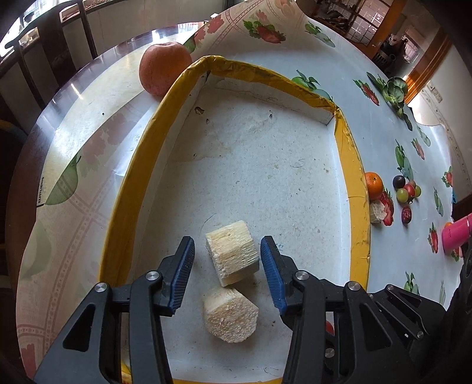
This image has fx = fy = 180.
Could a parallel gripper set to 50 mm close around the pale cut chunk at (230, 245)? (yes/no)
Yes

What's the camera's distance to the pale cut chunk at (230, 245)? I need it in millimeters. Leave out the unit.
104

